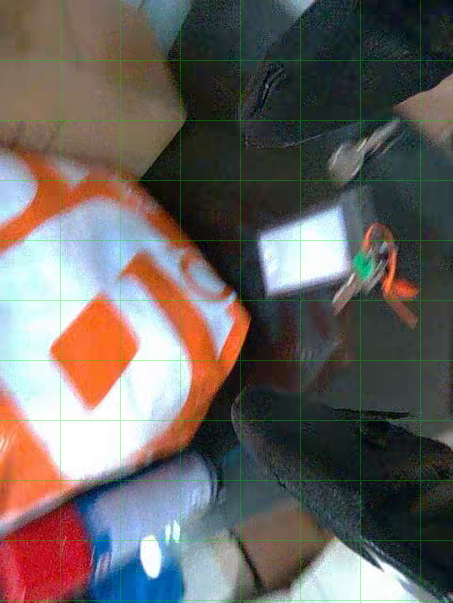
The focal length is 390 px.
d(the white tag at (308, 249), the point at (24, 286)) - 0.213 m
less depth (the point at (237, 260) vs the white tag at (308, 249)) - the white tag at (308, 249)
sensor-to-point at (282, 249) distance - 0.332 m
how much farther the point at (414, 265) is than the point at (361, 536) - 0.213 m
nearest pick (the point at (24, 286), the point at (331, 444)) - the point at (331, 444)
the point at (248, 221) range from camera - 0.360 m
